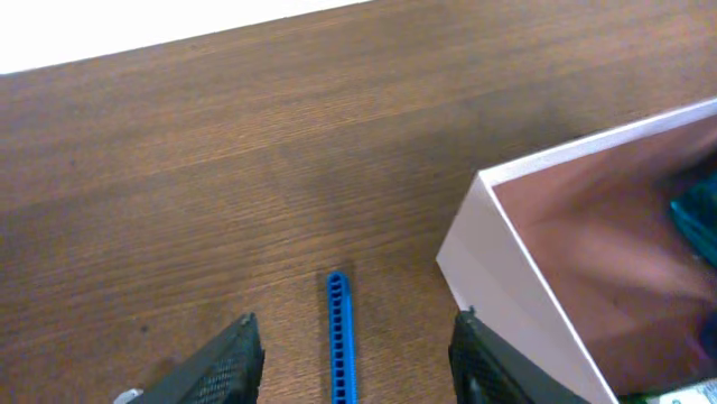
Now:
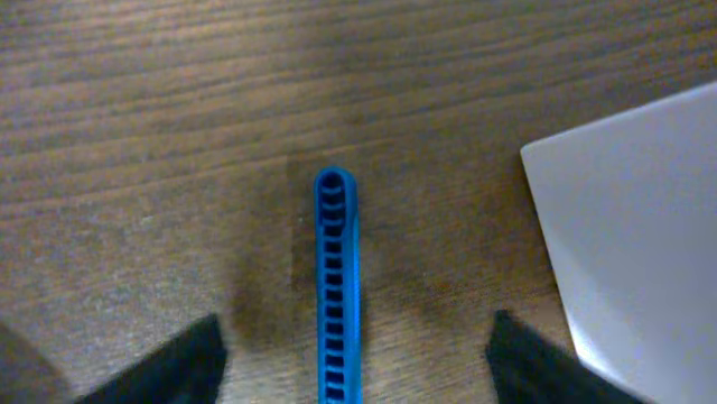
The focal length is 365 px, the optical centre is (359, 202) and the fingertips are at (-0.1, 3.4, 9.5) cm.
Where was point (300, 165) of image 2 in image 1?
[321, 275]
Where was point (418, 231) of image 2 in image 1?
[384, 305]
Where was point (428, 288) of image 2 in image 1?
[393, 338]
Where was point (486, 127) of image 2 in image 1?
[418, 249]
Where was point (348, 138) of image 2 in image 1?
[345, 260]
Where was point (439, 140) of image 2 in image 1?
[393, 258]
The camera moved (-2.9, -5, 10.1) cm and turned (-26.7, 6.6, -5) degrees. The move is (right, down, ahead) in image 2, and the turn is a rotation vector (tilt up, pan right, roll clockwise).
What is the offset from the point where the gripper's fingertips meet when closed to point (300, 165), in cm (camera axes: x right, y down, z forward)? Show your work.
Same point in image 1: (321, 275)
Lens distortion: small
Corrected for the turn = (321, 275) rotated by (26.7, -6.6, 5) degrees = (277, 96)
Parallax in y = 96 − 165 = -69 px
Pixels from centre = 96 − 202 = -106 px
Depth = (focal length × move down − pixels from centre × move ahead) ÷ parallax = (365 × (-5) − (-106) × 10.1) ÷ (-69) = (-1825 − (-1070.6)) ÷ (-69) = -754.4 ÷ (-69) = 10.9 cm
Right of the camera = (x − centre x) × depth ÷ focal length = (300 − 359) × 10.9 ÷ 365 = -1.8 cm
Down from the camera = (y − centre y) × depth ÷ focal length = (165 − 202) × 10.9 ÷ 365 = -1.1 cm
Offset = (right, down, depth) − fingertips = (-1.8, -1.1, 10.9) − (-0.1, 3.4, 9.5) = (-1.7, -4.5, 1.4) cm
Between the fingers? no
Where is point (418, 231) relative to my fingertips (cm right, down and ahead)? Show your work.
Same point in image 1: (384, 305)
Lens distortion: small
Corrected for the turn = (384, 305) rotated by (26.7, -6.6, 5) degrees = (340, 131)
Parallax in y = 131 − 231 = -100 px
Pixels from centre = 131 − 202 = -71 px
Depth = (focal length × move down − pixels from centre × move ahead) ÷ parallax = (365 × (-5) − (-71) × 10.1) ÷ (-100) = (-1825 − (-717.1)) ÷ (-100) = -1107.9 ÷ (-100) = 11.1 cm
Right of the camera = (x − centre x) × depth ÷ focal length = (418 − 359) × 11.1 ÷ 365 = 1.8 cm
Down from the camera = (y − centre y) × depth ÷ focal length = (231 − 202) × 11.1 ÷ 365 = 0.9 cm
Offset = (right, down, depth) − fingertips = (1.8, 0.9, 11.1) − (-0.1, 3.4, 9.5) = (1.9, -2.5, 1.6) cm
Between the fingers? no
